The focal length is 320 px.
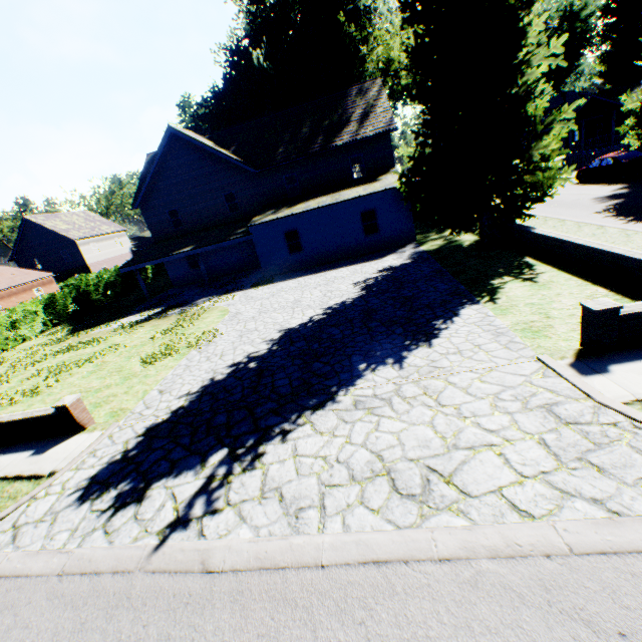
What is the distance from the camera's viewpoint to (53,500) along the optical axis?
6.14 meters

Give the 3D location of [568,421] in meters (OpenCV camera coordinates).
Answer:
(3.71, 1.51, 4.81)

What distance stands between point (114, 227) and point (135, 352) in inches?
1921

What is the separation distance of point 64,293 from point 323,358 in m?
26.7

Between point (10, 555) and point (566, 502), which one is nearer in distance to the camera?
point (566, 502)

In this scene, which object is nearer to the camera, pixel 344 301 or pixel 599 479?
pixel 599 479

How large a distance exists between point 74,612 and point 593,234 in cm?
1743

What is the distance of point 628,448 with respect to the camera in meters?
4.20

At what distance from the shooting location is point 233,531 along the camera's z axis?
455cm

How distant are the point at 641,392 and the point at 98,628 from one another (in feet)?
26.4

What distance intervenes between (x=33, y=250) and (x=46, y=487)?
53184 mm

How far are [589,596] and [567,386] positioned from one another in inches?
132

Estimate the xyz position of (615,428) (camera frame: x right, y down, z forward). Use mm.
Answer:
(4135, 1514, 4508)

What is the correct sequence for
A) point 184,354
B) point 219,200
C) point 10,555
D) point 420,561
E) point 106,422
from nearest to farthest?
point 420,561
point 10,555
point 106,422
point 184,354
point 219,200

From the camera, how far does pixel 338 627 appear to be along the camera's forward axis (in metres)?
3.27

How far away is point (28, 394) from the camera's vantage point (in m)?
11.9

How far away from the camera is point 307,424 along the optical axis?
6297 mm

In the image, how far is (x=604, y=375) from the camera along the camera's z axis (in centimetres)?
544

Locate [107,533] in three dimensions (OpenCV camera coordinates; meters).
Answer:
(-3.39, 3.37, 5.10)

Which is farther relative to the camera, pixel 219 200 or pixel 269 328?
pixel 219 200

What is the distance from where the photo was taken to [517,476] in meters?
4.23

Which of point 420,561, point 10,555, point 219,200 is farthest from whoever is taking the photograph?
point 219,200

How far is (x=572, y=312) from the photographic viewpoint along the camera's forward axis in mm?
7738
